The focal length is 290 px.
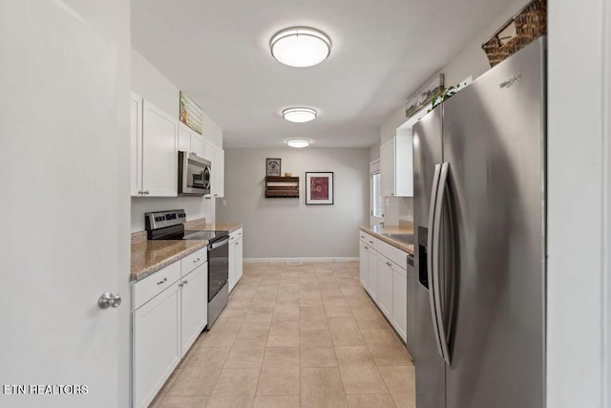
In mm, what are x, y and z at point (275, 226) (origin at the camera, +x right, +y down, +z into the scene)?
(-657, 500, 6270)

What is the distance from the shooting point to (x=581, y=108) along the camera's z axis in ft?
1.93

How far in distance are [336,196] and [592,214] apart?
577 centimetres

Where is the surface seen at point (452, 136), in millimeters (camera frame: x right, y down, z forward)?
(553, -256, 1084)

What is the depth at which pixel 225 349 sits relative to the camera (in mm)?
2520

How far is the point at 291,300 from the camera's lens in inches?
150

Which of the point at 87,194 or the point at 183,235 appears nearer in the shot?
the point at 87,194

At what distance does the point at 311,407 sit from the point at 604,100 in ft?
6.59

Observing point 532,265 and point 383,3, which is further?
point 383,3

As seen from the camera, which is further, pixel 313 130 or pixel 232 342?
pixel 313 130

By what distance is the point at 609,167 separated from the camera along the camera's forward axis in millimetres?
543

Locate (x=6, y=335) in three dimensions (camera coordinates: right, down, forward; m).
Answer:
(-0.80, 0.35, 0.77)

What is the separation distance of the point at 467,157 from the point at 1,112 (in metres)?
1.38

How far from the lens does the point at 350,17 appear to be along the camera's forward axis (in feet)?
6.10

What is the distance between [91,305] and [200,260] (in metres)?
1.61

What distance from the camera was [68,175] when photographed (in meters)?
0.95

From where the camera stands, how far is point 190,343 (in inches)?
92.9

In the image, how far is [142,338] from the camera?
1.63m

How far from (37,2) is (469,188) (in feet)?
4.78

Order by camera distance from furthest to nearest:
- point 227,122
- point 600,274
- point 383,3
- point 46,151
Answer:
1. point 227,122
2. point 383,3
3. point 46,151
4. point 600,274

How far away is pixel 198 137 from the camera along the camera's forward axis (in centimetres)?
353

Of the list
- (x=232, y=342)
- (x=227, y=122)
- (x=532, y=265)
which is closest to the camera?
(x=532, y=265)

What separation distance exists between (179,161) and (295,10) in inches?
72.2
